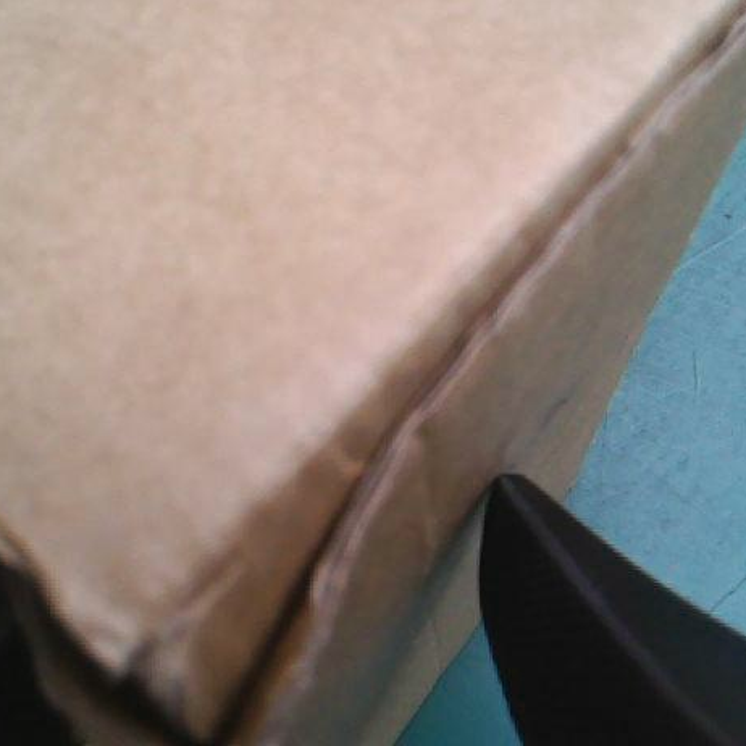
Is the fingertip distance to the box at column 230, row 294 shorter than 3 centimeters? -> Nope.
